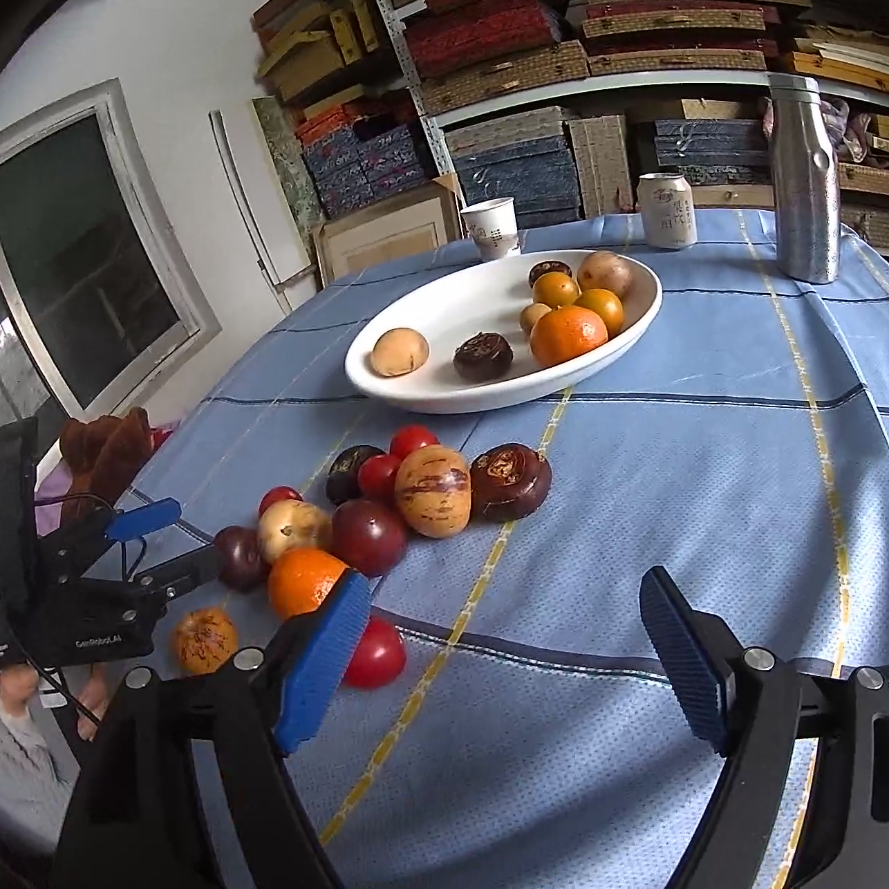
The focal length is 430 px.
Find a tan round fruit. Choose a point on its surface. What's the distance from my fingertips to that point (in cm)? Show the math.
Where the fingertips would meet: at (510, 579), depth ≈ 12.9 cm
Tan round fruit: at (433, 478), depth ≈ 18.5 cm
Ahead = object depth − fingertip depth = 18.5 − 12.9 = 5.6 cm
Right of the fingertips ≈ -3.3 cm
Down from the fingertips ≈ -2.9 cm
Straight-line distance = √(ahead² + right² + down²) = √(5.6² + (-3.3)² + (-2.9)²) = 7.1 cm
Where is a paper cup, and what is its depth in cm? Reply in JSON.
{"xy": [490, 219], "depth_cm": 47.7}
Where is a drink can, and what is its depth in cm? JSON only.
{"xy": [667, 207], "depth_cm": 38.8}
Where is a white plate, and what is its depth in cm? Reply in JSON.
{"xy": [482, 297], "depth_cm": 40.7}
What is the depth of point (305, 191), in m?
1.353
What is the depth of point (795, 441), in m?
0.189
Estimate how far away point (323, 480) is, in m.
0.272
